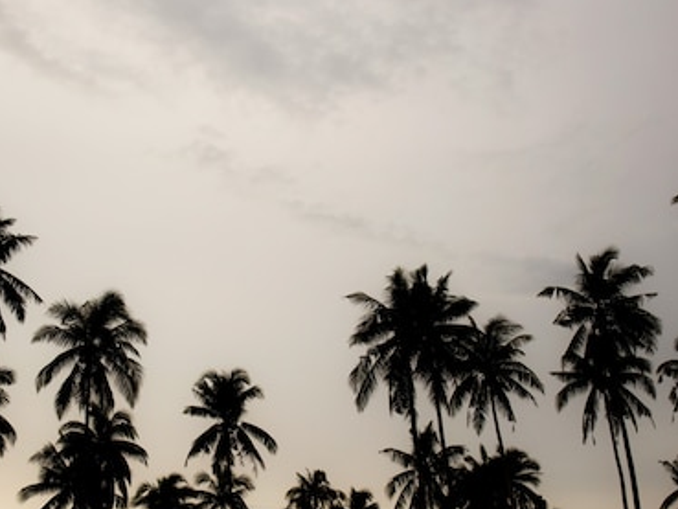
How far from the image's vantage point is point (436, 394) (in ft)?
121

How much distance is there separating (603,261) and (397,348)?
11.9 m

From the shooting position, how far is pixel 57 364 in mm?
38384

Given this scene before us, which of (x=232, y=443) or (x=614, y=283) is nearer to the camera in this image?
(x=614, y=283)

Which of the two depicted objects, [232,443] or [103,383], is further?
[232,443]

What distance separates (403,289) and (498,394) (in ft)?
35.0

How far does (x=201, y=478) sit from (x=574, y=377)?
26965 mm

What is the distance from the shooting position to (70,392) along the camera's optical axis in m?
38.1

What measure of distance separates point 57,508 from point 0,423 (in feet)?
39.3

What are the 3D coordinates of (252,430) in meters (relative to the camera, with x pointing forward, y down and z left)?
(47.68, 11.83, 5.77)

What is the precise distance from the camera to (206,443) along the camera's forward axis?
46.5 metres

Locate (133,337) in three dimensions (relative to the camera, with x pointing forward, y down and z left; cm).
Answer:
(3987, 468, 1162)

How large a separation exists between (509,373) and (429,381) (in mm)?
9450

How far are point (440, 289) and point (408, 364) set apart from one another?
13.9 feet

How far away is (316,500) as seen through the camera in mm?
59510

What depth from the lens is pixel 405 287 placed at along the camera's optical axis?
38.1 meters

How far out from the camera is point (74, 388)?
38.4 meters

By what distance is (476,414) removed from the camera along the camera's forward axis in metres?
44.0

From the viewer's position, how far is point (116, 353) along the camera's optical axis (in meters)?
39.0

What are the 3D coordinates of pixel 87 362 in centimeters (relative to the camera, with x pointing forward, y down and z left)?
(3862, 599, 1388)
